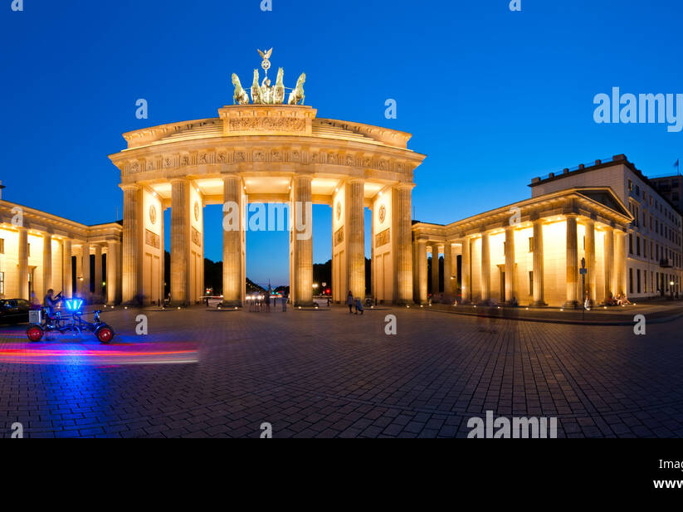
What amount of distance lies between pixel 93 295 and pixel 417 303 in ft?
123

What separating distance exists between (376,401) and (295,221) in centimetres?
2957

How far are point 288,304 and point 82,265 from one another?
27.0m

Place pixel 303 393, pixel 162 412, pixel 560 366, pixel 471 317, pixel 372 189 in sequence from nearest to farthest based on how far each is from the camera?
pixel 162 412, pixel 303 393, pixel 560 366, pixel 471 317, pixel 372 189

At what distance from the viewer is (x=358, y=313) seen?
25.7 m

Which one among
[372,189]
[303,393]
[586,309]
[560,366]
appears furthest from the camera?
[372,189]

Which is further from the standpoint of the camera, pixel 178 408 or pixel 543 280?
pixel 543 280

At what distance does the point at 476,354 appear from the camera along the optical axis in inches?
412

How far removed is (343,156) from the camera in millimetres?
35838

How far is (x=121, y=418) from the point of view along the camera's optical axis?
4490 mm

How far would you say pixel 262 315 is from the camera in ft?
77.8

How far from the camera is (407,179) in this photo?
1529 inches

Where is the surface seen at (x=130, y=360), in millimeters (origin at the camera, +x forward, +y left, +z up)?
(8375, 4918, -2443)

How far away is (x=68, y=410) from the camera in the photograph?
4687 millimetres

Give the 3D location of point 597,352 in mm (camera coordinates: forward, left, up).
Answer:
(11528, -6350, -2469)

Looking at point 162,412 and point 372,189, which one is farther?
point 372,189

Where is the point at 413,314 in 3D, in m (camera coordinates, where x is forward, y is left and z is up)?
(26.49, -4.32, -3.72)

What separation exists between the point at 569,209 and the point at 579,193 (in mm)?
1594

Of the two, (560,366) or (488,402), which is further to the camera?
(560,366)

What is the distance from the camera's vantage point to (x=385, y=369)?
8228mm

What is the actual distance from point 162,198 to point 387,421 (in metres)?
41.5

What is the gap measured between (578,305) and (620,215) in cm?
1267

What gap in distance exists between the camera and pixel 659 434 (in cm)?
521
